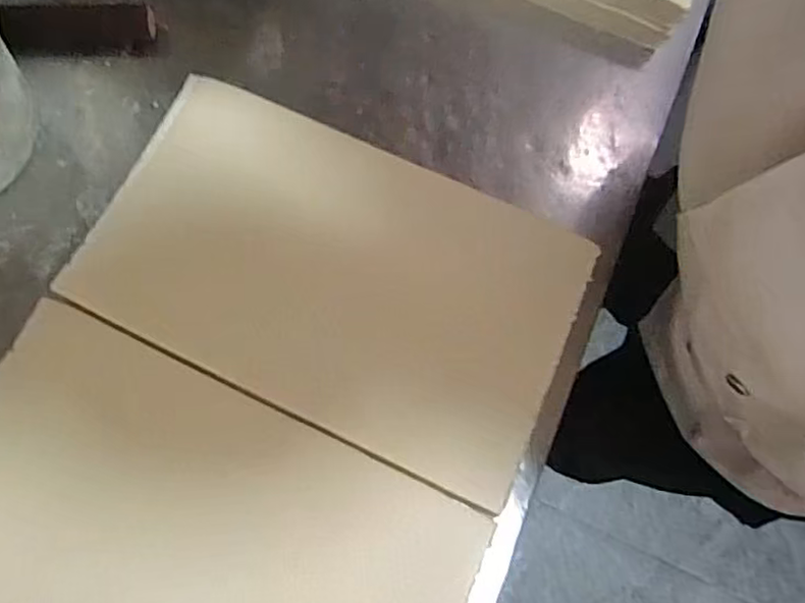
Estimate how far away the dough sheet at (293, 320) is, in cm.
42.5
